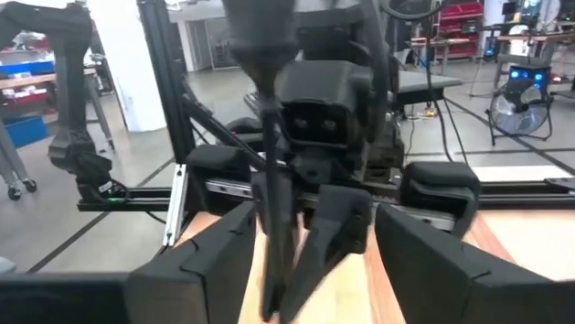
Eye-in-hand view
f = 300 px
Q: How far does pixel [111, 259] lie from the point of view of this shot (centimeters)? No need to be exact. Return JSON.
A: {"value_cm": 191}
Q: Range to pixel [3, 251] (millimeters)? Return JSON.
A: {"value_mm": 2126}
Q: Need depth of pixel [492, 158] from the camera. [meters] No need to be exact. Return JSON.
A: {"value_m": 2.61}
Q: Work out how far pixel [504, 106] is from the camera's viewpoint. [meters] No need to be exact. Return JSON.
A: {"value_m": 3.14}
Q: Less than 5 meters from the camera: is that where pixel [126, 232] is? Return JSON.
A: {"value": true}
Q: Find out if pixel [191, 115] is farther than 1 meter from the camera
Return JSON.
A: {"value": false}
